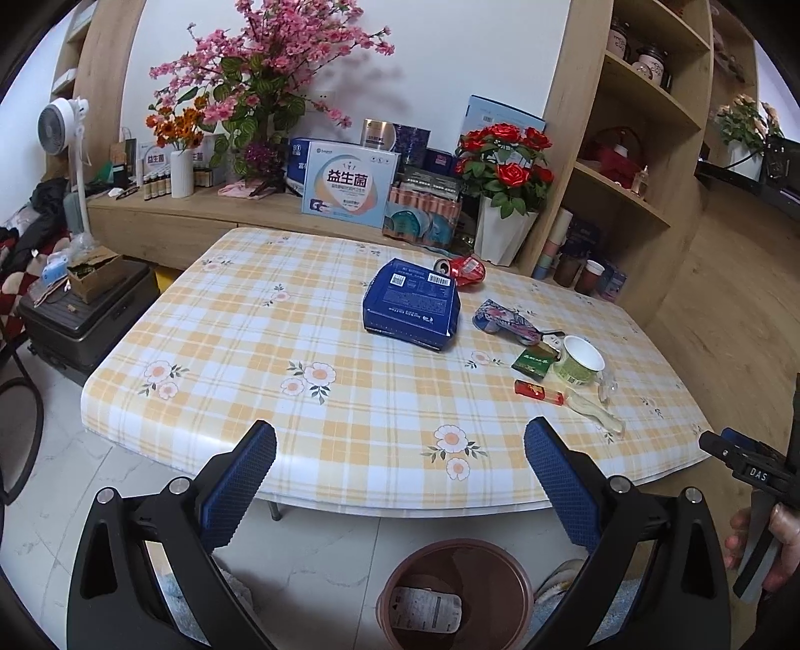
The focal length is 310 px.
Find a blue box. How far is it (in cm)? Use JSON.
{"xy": [412, 303], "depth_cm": 46.1}
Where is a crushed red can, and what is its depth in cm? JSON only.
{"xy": [468, 269], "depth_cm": 62.6}
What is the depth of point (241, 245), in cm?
58.4
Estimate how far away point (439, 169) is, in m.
0.927
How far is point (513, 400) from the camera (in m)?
0.400
